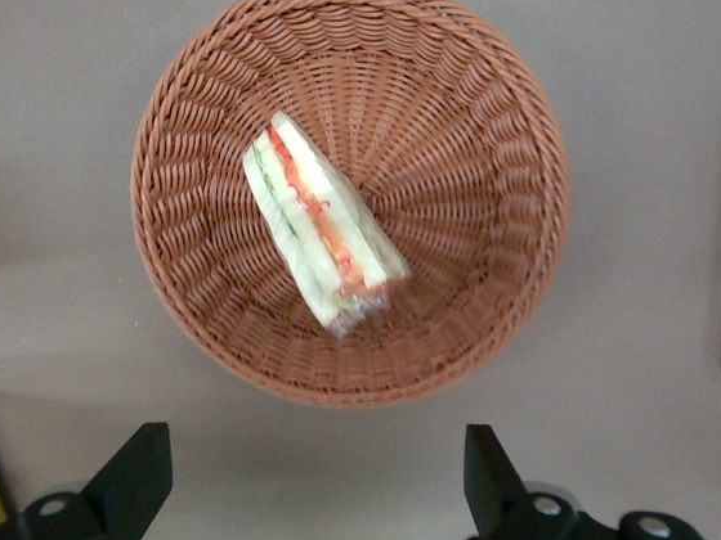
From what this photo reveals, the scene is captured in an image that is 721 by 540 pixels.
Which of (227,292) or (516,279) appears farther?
(227,292)

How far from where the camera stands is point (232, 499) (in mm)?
479

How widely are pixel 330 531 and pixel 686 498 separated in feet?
1.11

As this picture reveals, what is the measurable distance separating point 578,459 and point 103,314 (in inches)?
17.38

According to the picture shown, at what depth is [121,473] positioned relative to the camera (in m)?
0.12

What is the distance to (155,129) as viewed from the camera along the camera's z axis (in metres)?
0.32

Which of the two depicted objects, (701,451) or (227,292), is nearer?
(227,292)

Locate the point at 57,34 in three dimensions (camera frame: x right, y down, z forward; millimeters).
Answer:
(-216, -168, 353)

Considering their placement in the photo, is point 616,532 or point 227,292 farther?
point 227,292

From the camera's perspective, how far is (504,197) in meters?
0.36

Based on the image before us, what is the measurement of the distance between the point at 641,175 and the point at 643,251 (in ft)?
0.20

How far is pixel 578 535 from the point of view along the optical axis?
0.322ft

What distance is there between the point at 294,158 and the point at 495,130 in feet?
0.46

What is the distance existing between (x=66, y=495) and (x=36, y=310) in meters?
0.38

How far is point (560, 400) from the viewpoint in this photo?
1.433 ft

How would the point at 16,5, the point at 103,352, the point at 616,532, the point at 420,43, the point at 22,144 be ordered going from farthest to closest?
1. the point at 103,352
2. the point at 22,144
3. the point at 16,5
4. the point at 420,43
5. the point at 616,532

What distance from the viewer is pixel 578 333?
1.366 feet

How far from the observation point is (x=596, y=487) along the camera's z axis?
46.5cm

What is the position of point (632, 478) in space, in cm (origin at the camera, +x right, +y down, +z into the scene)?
(25.3, 19.4, 46.1)

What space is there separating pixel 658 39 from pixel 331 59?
228mm

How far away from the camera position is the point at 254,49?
322 mm

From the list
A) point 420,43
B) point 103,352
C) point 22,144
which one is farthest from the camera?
point 103,352

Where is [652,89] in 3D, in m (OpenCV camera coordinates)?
(0.209, -0.129, 0.356)
